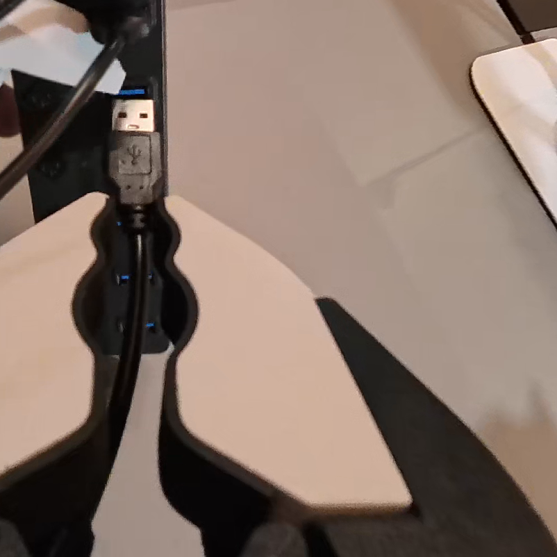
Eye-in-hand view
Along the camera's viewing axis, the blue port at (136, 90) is 14.5 cm out.
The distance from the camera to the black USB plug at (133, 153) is 14.2 cm.
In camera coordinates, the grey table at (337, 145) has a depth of 35.2 cm.
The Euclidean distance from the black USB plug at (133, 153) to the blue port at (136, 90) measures 1.9 cm.
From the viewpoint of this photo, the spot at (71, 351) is 8.1 cm away.
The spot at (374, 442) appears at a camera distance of 7.9 cm.
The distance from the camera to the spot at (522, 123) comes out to 46.7 cm.
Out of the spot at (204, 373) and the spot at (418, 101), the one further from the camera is the spot at (418, 101).
